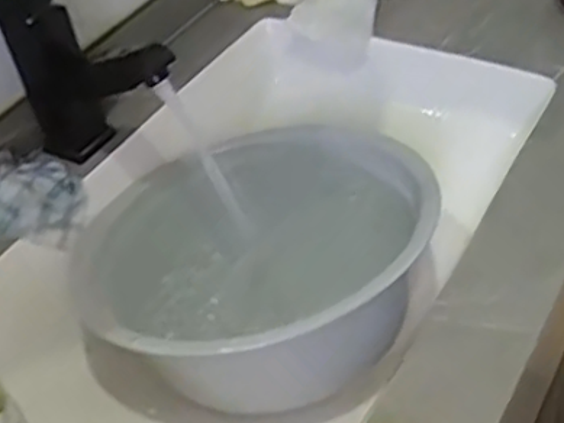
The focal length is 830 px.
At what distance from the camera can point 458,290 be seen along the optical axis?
1.965ft

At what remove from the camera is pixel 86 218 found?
747 mm

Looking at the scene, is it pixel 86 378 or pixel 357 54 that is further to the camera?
pixel 357 54

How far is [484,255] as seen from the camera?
24.55 inches

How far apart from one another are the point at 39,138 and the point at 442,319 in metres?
0.411

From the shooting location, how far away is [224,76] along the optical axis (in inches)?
35.60

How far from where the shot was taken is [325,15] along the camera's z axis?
2.841 feet

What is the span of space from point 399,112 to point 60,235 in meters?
0.357

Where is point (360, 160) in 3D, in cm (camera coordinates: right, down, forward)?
(7.1, -4.7, 74.4)

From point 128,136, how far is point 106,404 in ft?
0.814

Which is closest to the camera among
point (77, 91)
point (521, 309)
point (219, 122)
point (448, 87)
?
point (521, 309)

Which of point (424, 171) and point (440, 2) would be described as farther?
point (440, 2)

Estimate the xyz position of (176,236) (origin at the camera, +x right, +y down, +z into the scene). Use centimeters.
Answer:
(-9.5, 2.3, 74.3)

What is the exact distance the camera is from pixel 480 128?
0.795 m

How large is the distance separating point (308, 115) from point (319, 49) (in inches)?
2.77

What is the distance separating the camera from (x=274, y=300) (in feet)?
2.298

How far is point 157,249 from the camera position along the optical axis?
0.742 metres

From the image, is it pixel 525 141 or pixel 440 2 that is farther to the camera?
pixel 440 2

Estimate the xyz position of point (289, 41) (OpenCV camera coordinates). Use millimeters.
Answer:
(8, -183, 883)

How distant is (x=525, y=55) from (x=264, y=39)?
0.908 feet

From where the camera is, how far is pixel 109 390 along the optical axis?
715mm

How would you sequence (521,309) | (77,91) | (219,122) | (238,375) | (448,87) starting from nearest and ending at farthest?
(521,309)
(238,375)
(77,91)
(448,87)
(219,122)

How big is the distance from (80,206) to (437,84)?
366 millimetres
